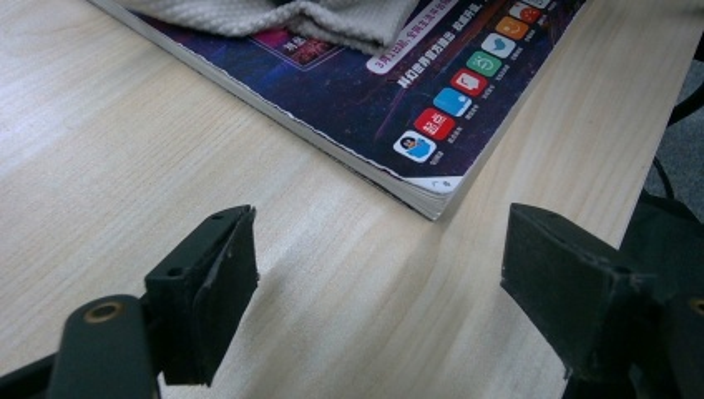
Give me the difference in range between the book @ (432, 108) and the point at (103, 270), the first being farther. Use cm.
2.6
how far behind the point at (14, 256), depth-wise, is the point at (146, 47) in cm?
4.7
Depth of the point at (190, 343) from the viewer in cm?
6.3
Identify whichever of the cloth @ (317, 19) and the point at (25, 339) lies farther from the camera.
cloth @ (317, 19)
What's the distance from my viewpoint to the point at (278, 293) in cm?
11.4
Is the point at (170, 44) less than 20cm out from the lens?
yes
